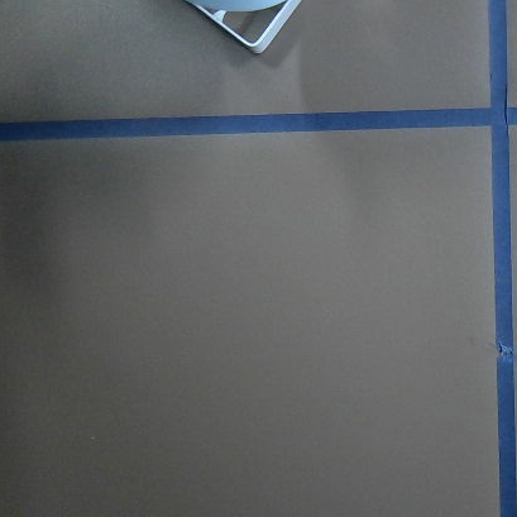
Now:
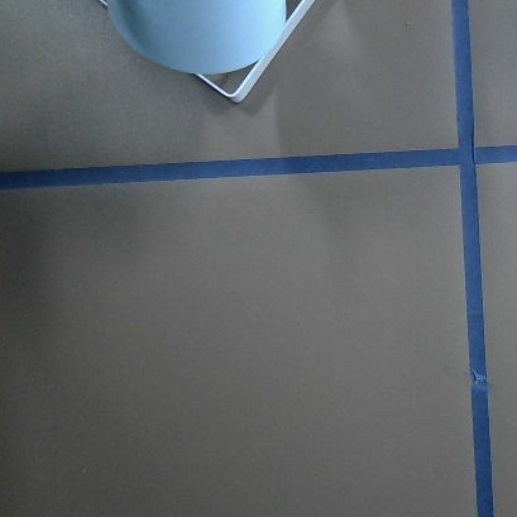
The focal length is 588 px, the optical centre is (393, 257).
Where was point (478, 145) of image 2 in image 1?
[511, 105]
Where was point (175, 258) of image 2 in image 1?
[189, 218]
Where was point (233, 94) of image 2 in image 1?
[254, 43]
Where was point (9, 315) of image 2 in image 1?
[15, 274]
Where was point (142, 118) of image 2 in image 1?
[156, 68]
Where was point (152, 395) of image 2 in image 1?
[164, 360]
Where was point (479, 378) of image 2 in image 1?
[505, 350]
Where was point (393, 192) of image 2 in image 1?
[421, 153]
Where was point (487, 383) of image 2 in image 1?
[513, 355]
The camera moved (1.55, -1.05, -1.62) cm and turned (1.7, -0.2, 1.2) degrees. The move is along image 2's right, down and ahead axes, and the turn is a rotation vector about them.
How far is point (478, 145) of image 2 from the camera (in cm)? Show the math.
In image 1: (511, 105)
Lens distortion: small
Corrected for the turn = (511, 105) rotated by (-1.7, 0.2, -1.2) degrees = (509, 121)
Disparity in x = 509 - 478 = 31 px
Pixels from centre = 509 - 393 = 116 px
Depth = (focal length * move right - pixels from centre * move ahead) / disparity = (588 * 1.55 - 116 * (-1.62)) / 31 = (911.4 - (-187.92)) / 31 = 1099.32 / 31 = 35.5 cm
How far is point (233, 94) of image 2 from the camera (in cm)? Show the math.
In image 1: (254, 43)
Lens distortion: small
Corrected for the turn = (254, 43) rotated by (-1.7, 0.2, -1.2) degrees = (253, 66)
Disparity in y = 66 - 94 = -28 px
Pixels from centre = 66 - 257 = -191 px
Depth = (focal length * move down - pixels from centre * move ahead) / disparity = (588 * (-1.05) - (-191) * (-1.62)) / (-28) = (-617.4 - 309.42) / (-28) = -926.82 / (-28) = 33.1 cm
